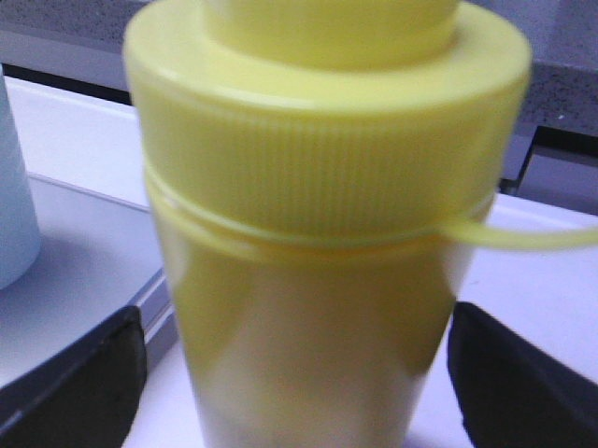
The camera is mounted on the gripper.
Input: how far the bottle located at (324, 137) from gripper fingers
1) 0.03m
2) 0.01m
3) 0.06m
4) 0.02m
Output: 3
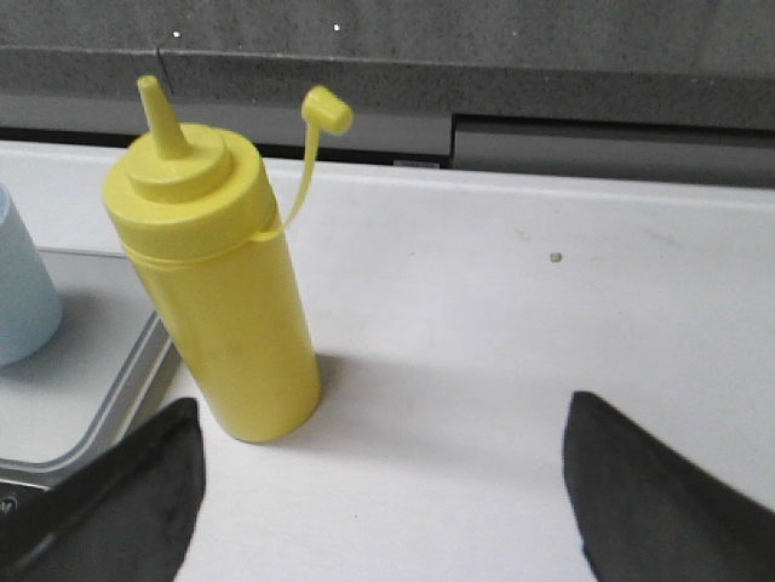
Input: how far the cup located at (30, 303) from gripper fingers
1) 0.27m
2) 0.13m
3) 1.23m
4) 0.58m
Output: 1
